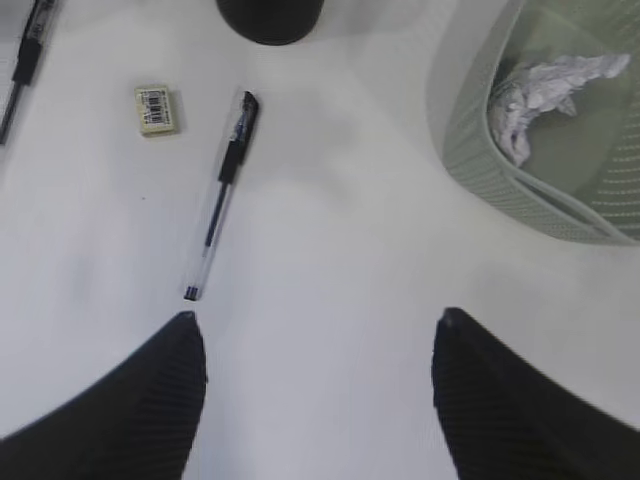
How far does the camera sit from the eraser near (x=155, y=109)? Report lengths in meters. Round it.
The camera is 0.33 m from the eraser near (x=155, y=109).
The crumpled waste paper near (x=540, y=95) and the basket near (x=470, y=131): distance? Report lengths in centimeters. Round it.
Around 6 cm, point to point.
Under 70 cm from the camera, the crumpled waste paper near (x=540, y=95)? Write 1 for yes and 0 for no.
1
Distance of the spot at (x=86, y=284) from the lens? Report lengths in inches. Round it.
About 13 in.
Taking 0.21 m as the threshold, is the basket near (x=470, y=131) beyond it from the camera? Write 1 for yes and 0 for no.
1
